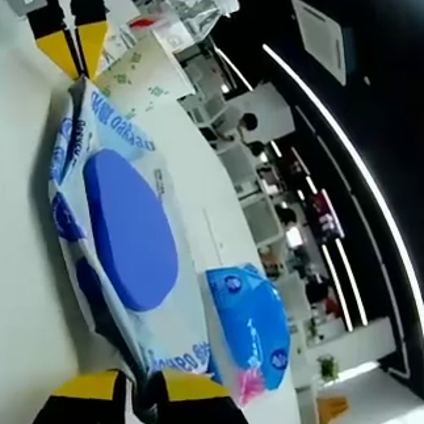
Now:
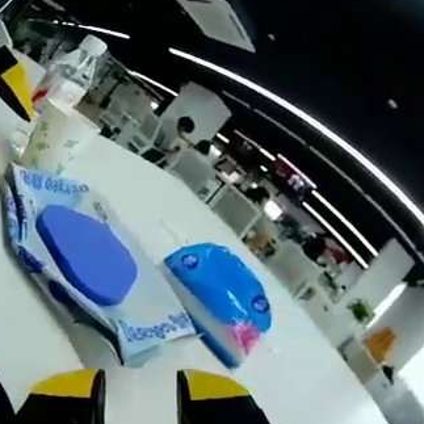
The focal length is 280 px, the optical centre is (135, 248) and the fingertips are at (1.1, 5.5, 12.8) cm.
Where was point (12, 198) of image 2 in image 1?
[70, 121]
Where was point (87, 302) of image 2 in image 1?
[115, 301]
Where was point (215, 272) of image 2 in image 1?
[253, 307]
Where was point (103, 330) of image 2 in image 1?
[123, 348]
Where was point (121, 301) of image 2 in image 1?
[152, 310]
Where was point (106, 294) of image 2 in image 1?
[139, 296]
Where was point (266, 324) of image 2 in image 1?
[275, 384]
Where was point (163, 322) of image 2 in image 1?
[186, 353]
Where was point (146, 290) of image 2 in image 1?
[179, 304]
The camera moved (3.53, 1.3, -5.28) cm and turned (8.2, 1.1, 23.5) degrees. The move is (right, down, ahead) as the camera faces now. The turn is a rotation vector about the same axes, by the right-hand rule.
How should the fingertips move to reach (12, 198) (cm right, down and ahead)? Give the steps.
Same point in image 1: (70, 121)
Lens distortion: too large to triangulate
Depth: about 21.9 cm
Right of the camera: about -10.5 cm
Down from the camera: about -4.2 cm
Offset = (right, down, depth) - fingertips = (-10.5, -4.2, 21.9) - (1.1, 5.5, 12.8) = (-11.6, -9.7, 9.1) cm
Would the fingertips close on that exact spot? no
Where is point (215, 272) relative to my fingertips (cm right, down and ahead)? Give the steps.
Same point in image 1: (253, 307)
Lens distortion: too large to triangulate
Depth: about 27.9 cm
Right of the camera: about 8.3 cm
Down from the camera: about 2.5 cm
Offset = (right, down, depth) - fingertips = (8.3, 2.5, 27.9) - (1.1, 5.5, 12.8) = (7.2, -3.0, 15.1) cm
Would the fingertips close on that exact spot? no
